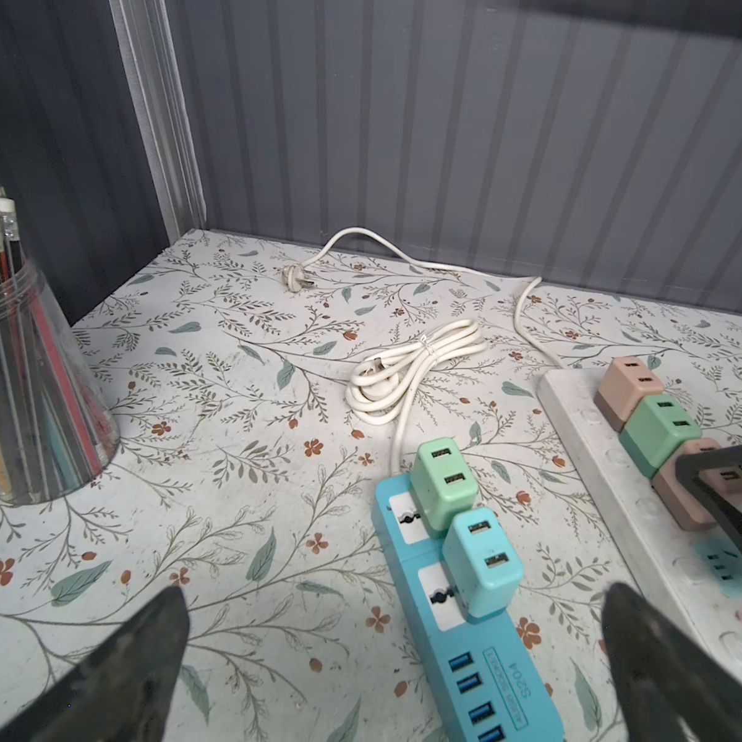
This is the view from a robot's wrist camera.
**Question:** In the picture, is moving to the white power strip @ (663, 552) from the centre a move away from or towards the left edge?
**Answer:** away from

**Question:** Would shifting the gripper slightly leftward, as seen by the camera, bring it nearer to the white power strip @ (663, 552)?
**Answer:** no

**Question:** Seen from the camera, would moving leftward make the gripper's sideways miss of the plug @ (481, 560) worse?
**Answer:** yes

